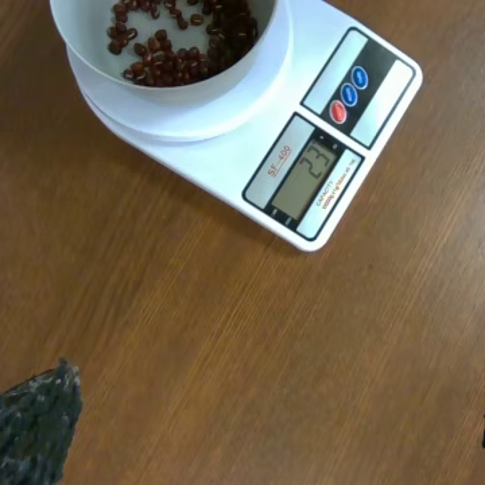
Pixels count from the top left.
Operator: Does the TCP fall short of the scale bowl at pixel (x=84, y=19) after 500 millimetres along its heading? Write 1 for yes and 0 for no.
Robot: 0
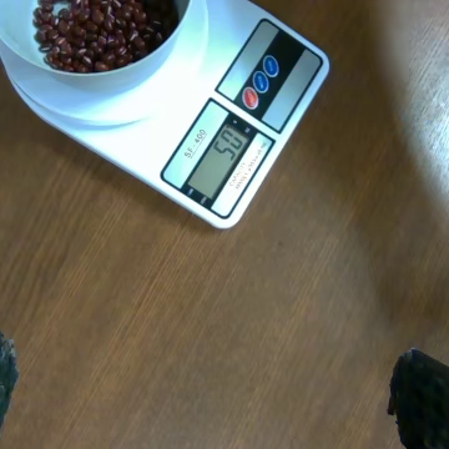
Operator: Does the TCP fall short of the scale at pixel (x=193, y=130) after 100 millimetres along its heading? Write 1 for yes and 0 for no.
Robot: 1
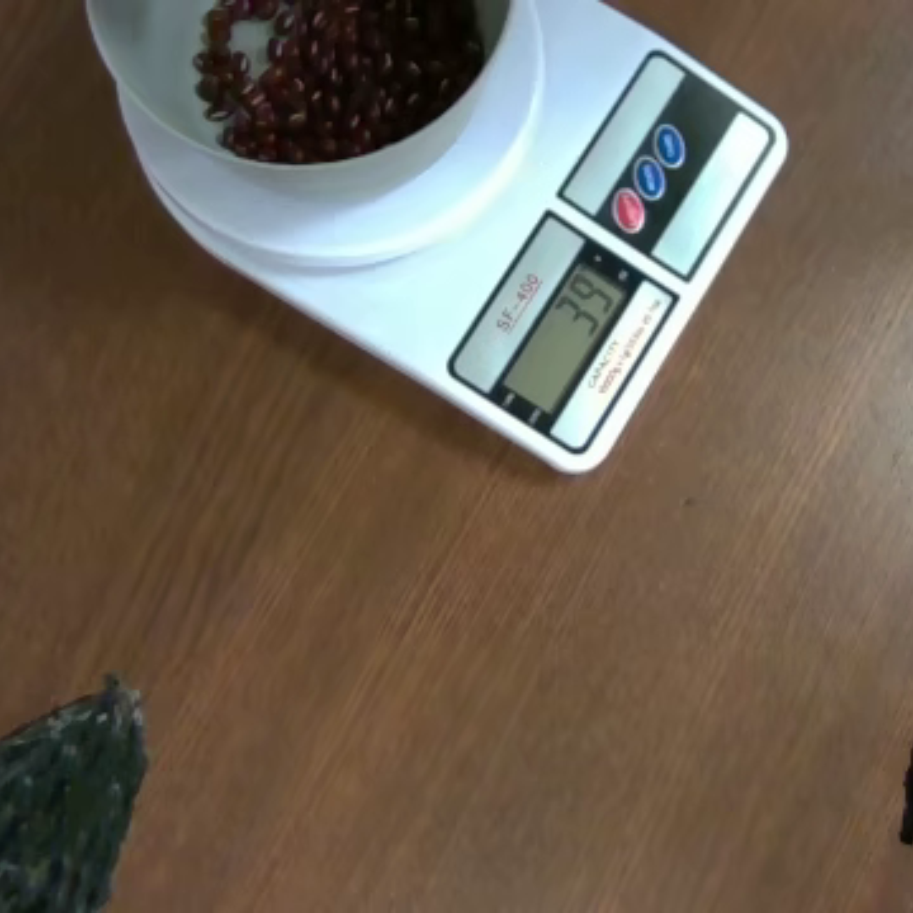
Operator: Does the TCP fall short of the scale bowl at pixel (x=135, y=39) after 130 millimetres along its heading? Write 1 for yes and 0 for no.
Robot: 1
